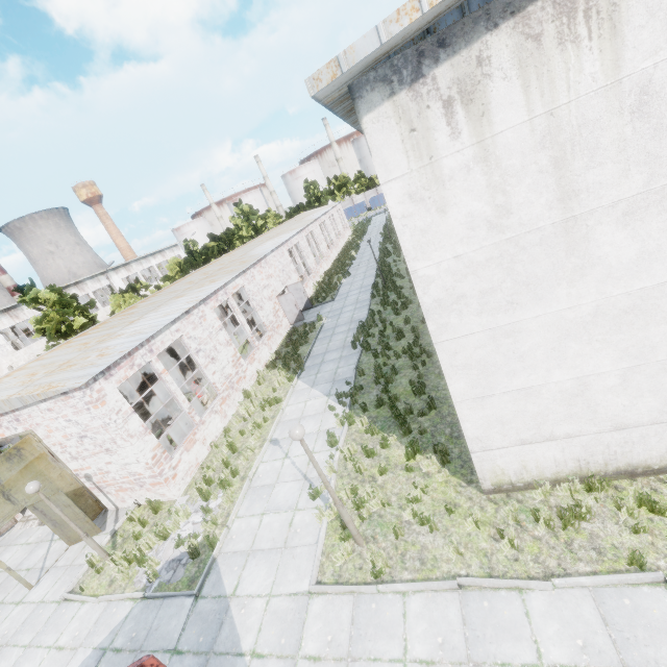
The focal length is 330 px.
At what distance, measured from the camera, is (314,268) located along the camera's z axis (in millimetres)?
31406

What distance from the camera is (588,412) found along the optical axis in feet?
19.4

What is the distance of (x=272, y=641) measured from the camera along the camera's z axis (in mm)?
6422

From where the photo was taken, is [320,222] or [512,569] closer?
[512,569]

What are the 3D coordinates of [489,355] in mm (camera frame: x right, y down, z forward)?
(2686, 386, 5750)

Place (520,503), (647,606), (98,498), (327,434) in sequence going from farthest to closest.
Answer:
(98,498), (327,434), (520,503), (647,606)

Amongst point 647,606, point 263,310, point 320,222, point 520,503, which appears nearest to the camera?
point 647,606

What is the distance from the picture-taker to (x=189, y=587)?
821 cm

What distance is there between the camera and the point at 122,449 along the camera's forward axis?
10.7 meters

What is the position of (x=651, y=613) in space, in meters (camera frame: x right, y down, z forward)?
(4.56, 4.01, 4.77)

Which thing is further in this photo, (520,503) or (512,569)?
(520,503)

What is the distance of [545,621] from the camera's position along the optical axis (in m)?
5.14

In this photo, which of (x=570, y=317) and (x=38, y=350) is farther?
(x=38, y=350)

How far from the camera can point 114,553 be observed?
10328 mm

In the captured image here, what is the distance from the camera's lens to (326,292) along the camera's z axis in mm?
26984

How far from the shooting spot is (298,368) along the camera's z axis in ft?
53.3

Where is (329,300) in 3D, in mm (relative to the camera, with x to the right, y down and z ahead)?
(-268, -2416, 24547)

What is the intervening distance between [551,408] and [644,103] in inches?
179

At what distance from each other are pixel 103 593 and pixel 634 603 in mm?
11936

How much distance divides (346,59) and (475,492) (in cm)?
812

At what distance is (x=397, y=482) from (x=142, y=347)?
31.5ft

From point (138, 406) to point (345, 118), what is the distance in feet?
69.8

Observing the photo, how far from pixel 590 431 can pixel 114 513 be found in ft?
48.9
